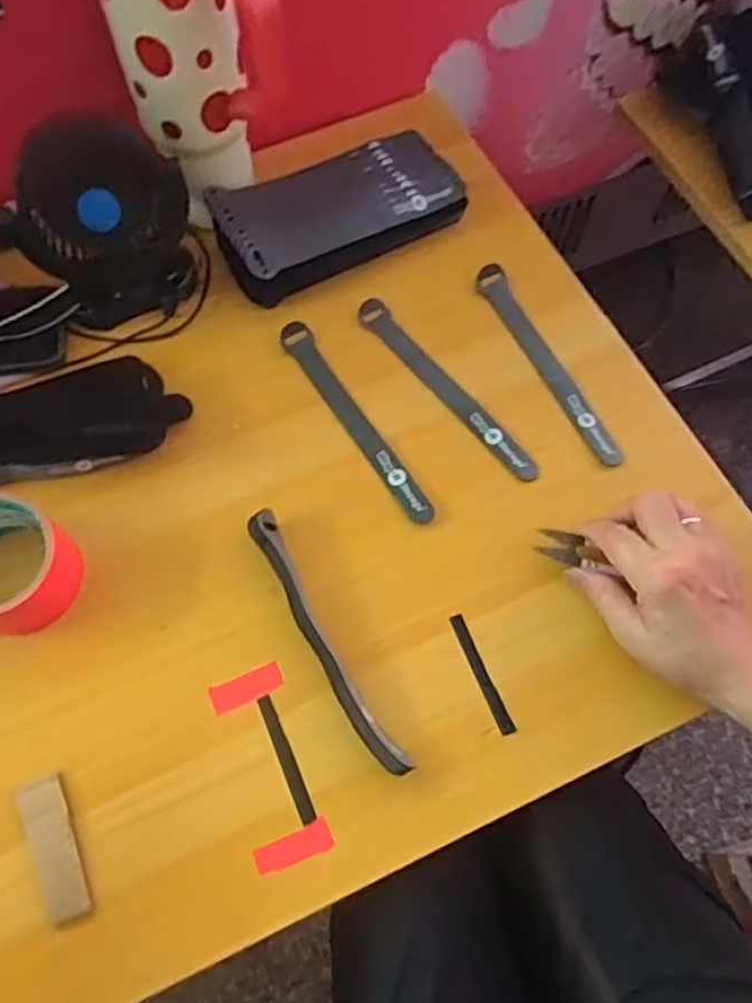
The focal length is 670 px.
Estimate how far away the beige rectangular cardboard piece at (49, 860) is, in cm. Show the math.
Edge pixels: (35, 781), (75, 921)
Actual size ~ 8.9 cm
Apparent size = sqrt((75 - 35)**2 + (921 - 781)**2) = 146 px
Depth = focal length * actual size / apparent size = 670 * 8.9 / 146 = 40.8 cm
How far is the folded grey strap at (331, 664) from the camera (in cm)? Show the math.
Edge pixels: (252, 515), (400, 777)
Actual size ~ 19.8 cm
Apparent size = sqrt((400 - 252)**2 + (777 - 515)**2) = 301 px
Depth = focal length * actual size / apparent size = 670 * 19.8 / 301 = 44.1 cm
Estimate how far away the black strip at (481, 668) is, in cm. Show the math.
Edge pixels: (453, 616), (511, 735)
Actual size ~ 8.8 cm
Apparent size = sqrt((511 - 453)**2 + (735 - 616)**2) = 132 px
Depth = focal length * actual size / apparent size = 670 * 8.8 / 132 = 44.7 cm
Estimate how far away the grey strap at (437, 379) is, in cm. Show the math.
Edge pixels: (361, 303), (537, 479)
Actual size ~ 19.1 cm
Apparent size = sqrt((537 - 361)**2 + (479 - 303)**2) = 249 px
Depth = focal length * actual size / apparent size = 670 * 19.1 / 249 = 51.4 cm
